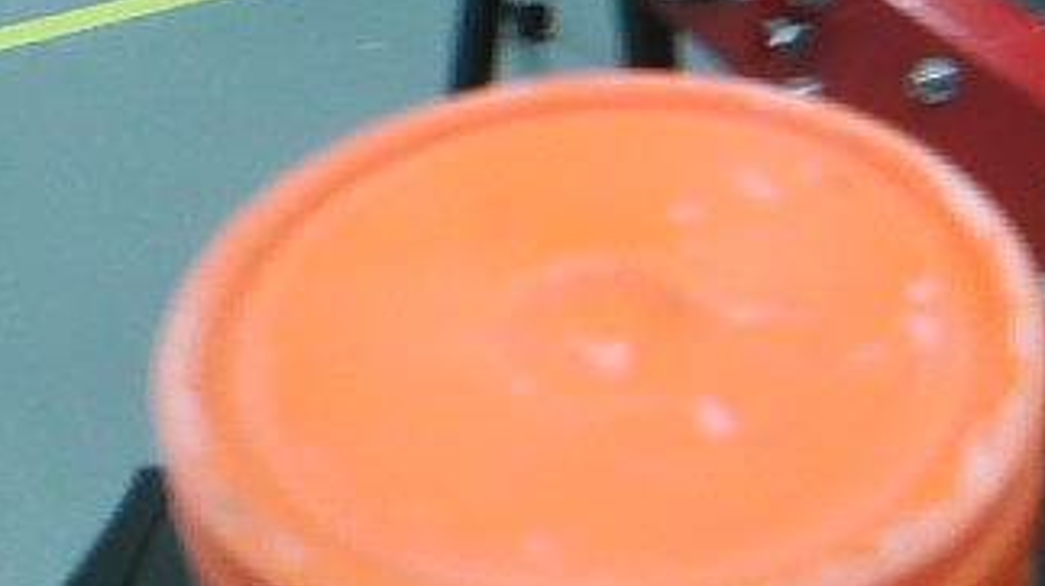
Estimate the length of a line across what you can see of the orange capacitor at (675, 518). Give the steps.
Actual span: about 4.3 cm
Opposite edges: (176, 518), (1043, 518)
Apparent span = 1043 - 176 = 867 px
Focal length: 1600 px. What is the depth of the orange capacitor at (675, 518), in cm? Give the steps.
Depth = focal length * actual span / apparent span = 1600 * 4.3 / 867 = 7.9 cm
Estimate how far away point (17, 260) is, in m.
1.911
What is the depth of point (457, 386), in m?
0.083
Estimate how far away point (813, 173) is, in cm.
9.5
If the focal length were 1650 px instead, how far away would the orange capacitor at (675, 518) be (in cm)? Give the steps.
Depth = focal length * actual span / apparent span = 1650 * 4.3 / 867 = 8.2 cm
